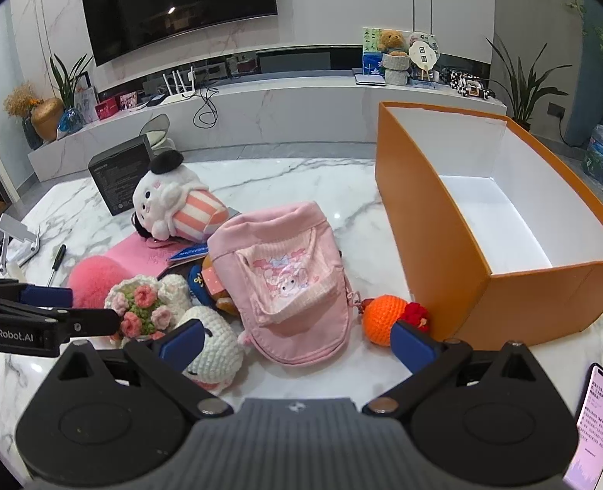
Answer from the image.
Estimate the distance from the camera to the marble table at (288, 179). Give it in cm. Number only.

42.5

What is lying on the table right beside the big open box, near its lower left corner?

a small orange crocheted ball-shaped toy

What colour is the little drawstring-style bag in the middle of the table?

pink

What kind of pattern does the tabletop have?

It is white with grey marble-like veins running across it.

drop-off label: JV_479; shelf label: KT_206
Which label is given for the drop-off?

JV_479

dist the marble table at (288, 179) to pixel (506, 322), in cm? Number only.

34.6

